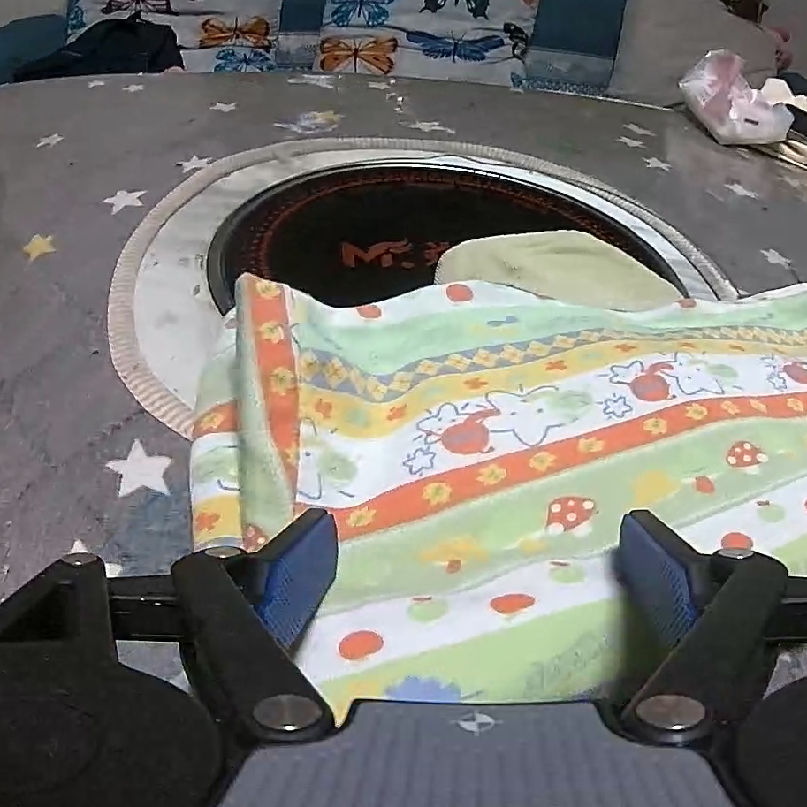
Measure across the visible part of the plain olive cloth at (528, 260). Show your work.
Real size ≈ 10.8 cm
Endpoints: (451, 248), (669, 282)
Size in pixels = √((669 − 451)² + (282 − 248)²) = 221 px
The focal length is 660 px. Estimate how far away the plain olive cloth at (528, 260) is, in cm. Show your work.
Depth = focal length × real size / size in pixels = 660 × 10.8 / 221 = 32.3 cm
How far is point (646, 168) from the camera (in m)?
0.481
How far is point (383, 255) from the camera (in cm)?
31.8
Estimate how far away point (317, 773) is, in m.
0.050
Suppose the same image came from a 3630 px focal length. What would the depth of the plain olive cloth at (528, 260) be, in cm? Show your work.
Depth = focal length × real size / size in pixels = 3630 × 10.8 / 221 = 177.4 cm
